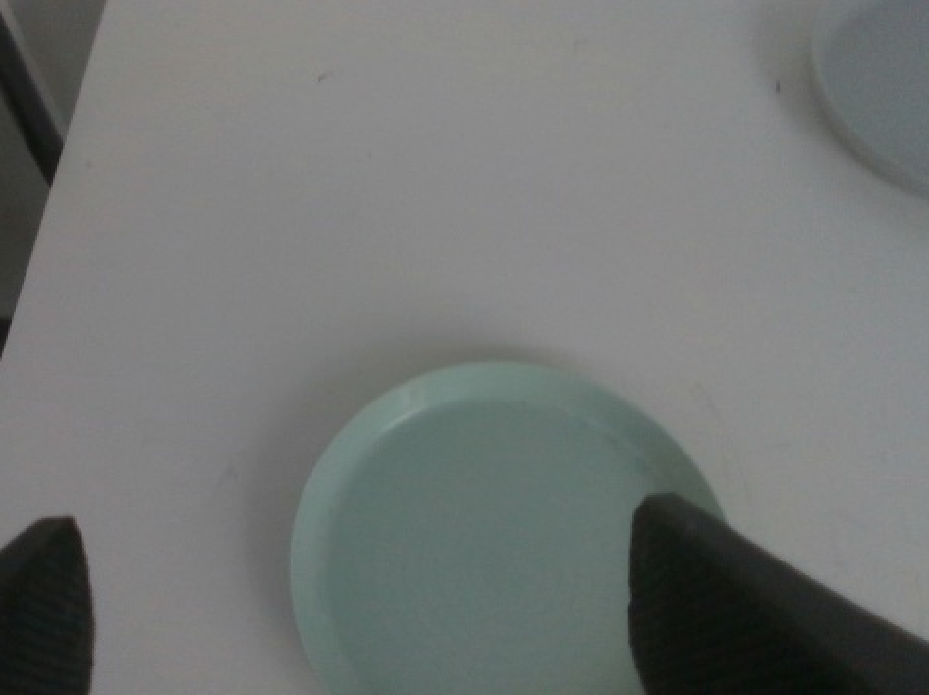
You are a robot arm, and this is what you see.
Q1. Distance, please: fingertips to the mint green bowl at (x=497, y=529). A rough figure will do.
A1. roughly 27 cm

